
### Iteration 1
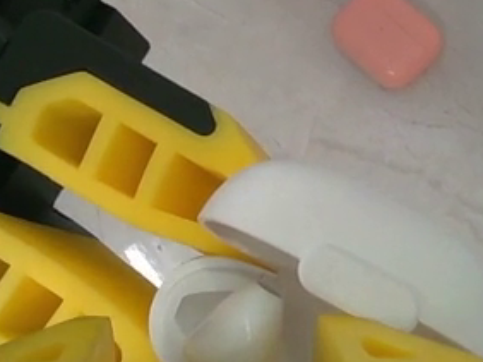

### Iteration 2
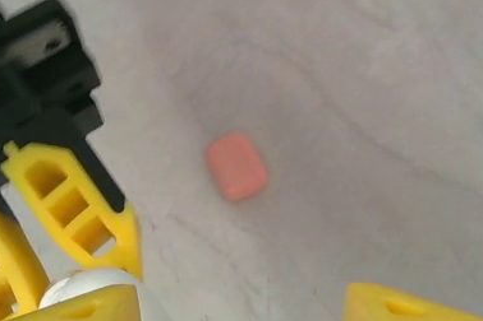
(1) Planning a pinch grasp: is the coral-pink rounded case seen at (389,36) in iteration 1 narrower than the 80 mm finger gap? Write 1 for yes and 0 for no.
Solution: 1

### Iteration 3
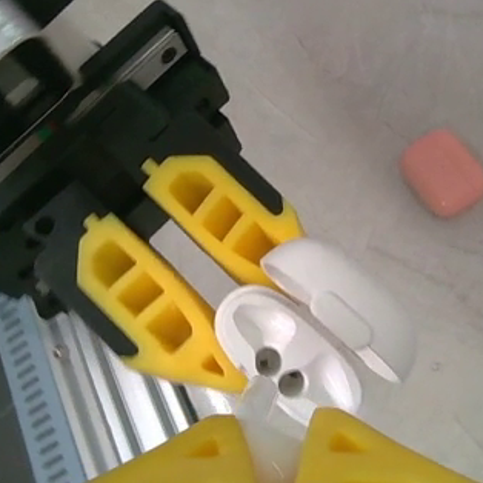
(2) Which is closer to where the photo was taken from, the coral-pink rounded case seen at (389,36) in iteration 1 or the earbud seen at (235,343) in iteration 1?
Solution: Of the earbud seen at (235,343) in iteration 1 and the coral-pink rounded case seen at (389,36) in iteration 1, the one nearer the lens is the earbud.
